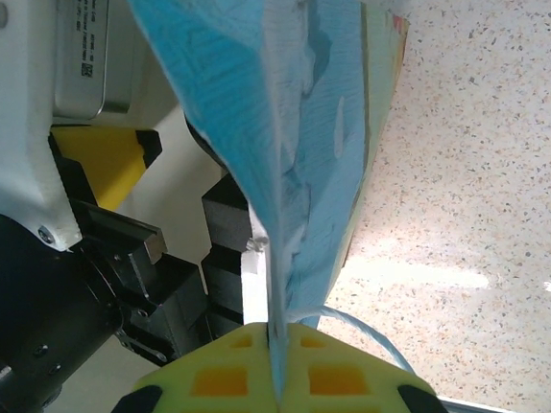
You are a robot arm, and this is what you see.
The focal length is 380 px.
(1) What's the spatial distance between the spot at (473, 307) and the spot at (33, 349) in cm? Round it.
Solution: The spot at (33, 349) lies at a distance from the spot at (473, 307) of about 33 cm.
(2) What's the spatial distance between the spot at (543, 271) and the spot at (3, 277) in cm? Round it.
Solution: The spot at (3, 277) lies at a distance from the spot at (543, 271) of about 35 cm.
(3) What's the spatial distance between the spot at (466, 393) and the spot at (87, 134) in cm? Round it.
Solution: The spot at (87, 134) lies at a distance from the spot at (466, 393) of about 38 cm.
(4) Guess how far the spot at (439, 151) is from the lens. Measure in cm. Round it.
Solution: The z-distance from the camera to the spot at (439, 151) is 30 cm.
